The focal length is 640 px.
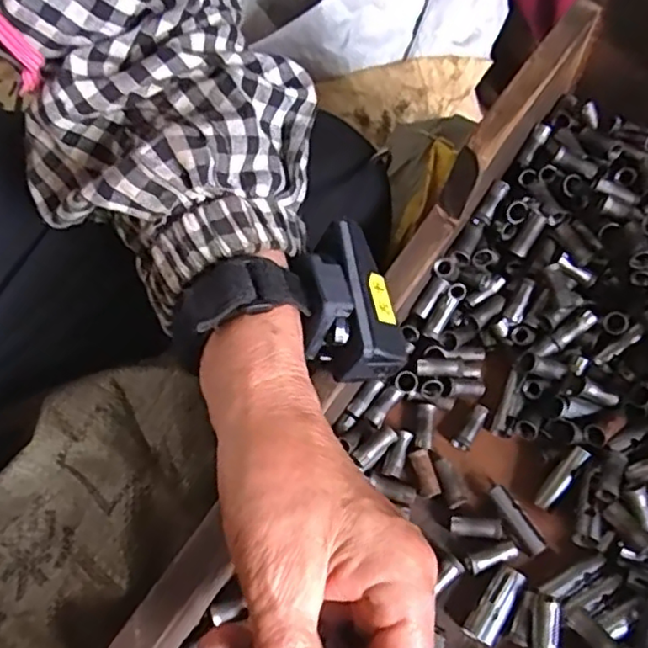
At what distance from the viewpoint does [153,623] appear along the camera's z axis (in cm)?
25.6

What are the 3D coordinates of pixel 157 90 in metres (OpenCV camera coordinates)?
(-0.077, -0.107, 0.300)

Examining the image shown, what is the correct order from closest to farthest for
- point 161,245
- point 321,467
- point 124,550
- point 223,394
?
point 321,467
point 223,394
point 161,245
point 124,550

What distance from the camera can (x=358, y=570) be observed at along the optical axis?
20.4 cm

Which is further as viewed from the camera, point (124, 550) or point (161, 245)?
point (124, 550)

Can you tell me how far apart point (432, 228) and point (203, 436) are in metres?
0.167

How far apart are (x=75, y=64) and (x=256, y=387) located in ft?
0.566

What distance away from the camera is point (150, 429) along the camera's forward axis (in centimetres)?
34.7

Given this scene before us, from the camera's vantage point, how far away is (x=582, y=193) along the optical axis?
1.191 ft

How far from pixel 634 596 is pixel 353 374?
171 millimetres

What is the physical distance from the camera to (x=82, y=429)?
1.114ft

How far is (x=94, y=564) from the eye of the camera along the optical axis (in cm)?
31.9

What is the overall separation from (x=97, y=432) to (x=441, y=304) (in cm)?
19.7

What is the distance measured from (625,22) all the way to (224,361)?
29.0 centimetres

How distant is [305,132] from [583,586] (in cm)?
25.5

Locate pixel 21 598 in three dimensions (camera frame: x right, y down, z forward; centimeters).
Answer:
(-15.0, 13.6, 30.9)

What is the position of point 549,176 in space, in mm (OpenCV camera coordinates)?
(127, -83, 365)

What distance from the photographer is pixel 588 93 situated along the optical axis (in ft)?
1.313

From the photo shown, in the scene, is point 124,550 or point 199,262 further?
point 124,550

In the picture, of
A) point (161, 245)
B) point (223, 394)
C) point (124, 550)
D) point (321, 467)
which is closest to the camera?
point (321, 467)

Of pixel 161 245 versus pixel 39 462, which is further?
pixel 39 462

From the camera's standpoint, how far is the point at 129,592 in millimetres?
314

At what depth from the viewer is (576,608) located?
0.959 feet
